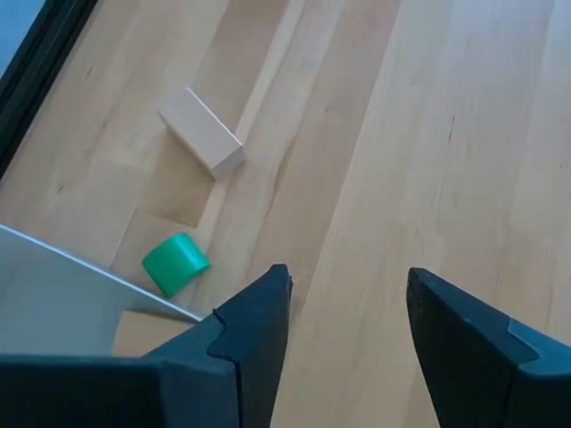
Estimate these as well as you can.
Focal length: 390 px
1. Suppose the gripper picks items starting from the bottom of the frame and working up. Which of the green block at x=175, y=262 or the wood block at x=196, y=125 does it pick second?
the wood block
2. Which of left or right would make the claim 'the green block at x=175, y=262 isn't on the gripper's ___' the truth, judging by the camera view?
right
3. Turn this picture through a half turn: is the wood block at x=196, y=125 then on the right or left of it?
right
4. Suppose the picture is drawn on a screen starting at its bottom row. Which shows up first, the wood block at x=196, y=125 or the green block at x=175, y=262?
the green block
